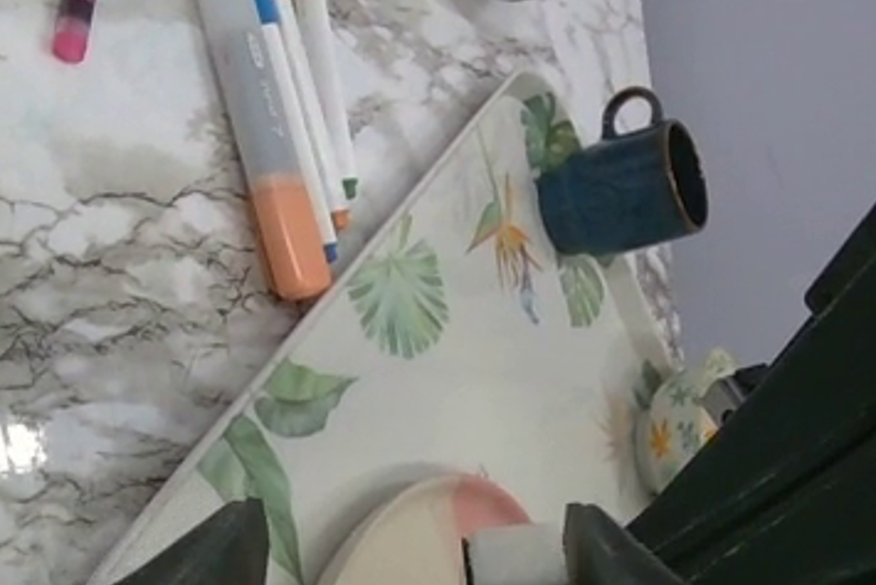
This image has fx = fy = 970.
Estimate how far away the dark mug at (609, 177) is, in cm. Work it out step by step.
Physical size ≈ 9.3 cm
Edges: (538, 201), (695, 149)
Apparent size = √((695 - 538)² + (201 - 149)²) = 165 px
Depth = focal length × physical size / apparent size = 970 × 9.3 / 165 = 54.7 cm
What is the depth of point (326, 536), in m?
0.362
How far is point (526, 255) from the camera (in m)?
0.527
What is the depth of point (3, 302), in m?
0.272
